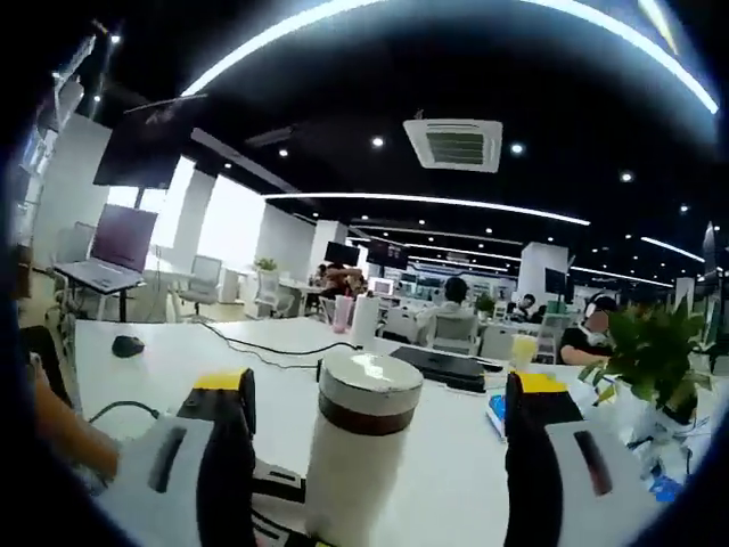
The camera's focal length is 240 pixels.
quick check: the surface at (x=194, y=204) or the surface at (x=498, y=239) closer to cam? Answer in JSON. Answer: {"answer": "surface at (x=194, y=204)"}
What is the depth value of the surface at (x=485, y=377)? Report lengths in m. Answer in JSON. Answer: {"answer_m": 0.71}
Can you tell me which is farther away, the surface at (x=248, y=287) or the surface at (x=531, y=236)? Answer in JSON. Answer: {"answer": "surface at (x=531, y=236)"}
From the camera's point of view, is the surface at (x=285, y=308) more than 4.5 m away? Answer in JSON. Answer: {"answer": false}
Work out how far the surface at (x=301, y=353) is from the camera's viewpoint. Report lengths in m. Answer in JSON. Answer: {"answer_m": 0.68}
